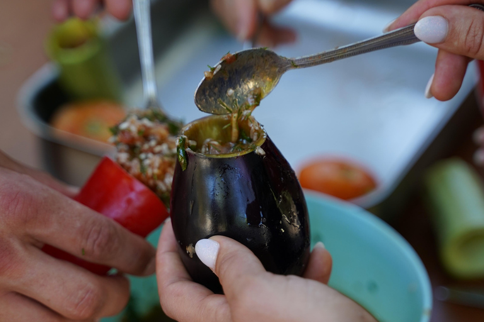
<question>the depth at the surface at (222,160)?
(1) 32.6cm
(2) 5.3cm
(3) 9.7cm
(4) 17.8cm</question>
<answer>1</answer>
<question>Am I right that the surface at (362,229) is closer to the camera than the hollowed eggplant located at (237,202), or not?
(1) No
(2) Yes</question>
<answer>1</answer>
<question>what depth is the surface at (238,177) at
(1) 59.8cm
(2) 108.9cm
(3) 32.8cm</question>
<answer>3</answer>
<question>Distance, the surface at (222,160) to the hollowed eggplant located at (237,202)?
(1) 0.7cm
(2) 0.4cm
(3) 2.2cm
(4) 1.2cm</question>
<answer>3</answer>
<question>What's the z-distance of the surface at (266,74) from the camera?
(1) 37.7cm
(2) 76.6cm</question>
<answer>1</answer>
